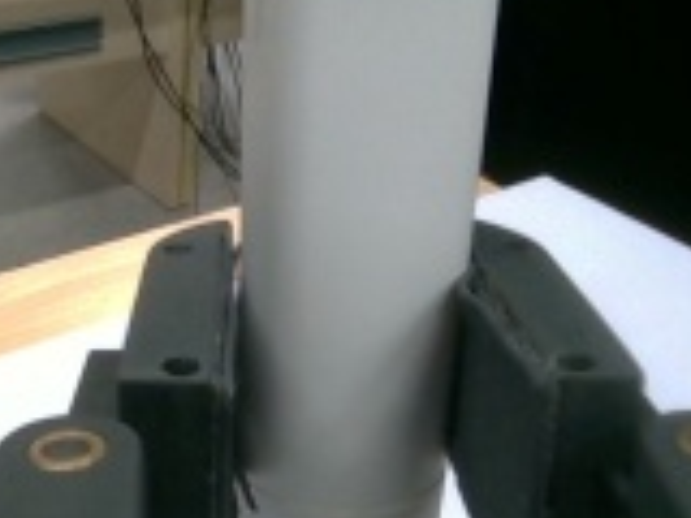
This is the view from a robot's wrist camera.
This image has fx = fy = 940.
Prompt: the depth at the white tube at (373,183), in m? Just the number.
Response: 0.09

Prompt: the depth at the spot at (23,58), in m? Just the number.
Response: 1.46

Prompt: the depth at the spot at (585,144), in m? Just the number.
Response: 1.54

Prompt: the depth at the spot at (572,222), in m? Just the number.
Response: 0.59

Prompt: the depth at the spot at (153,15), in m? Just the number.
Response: 1.56

